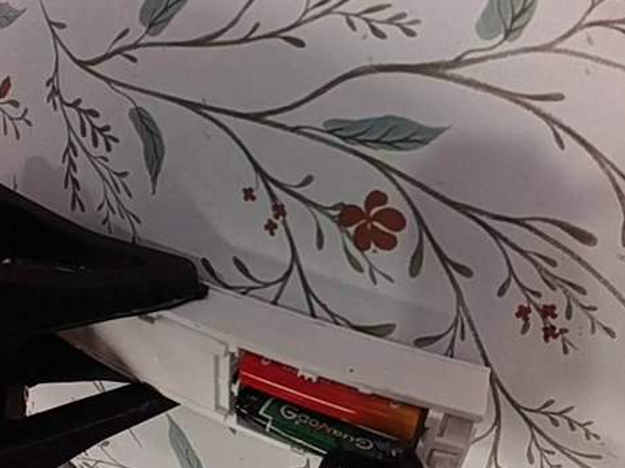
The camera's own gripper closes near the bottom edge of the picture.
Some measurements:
Along the approach direction, how far must the gripper still advance to reach the red-and-orange battery? Round it.
=> 1 cm.
What's the horizontal offset of the red-and-orange battery from the tool tip in this view? Round it.
=> Left 1 cm.
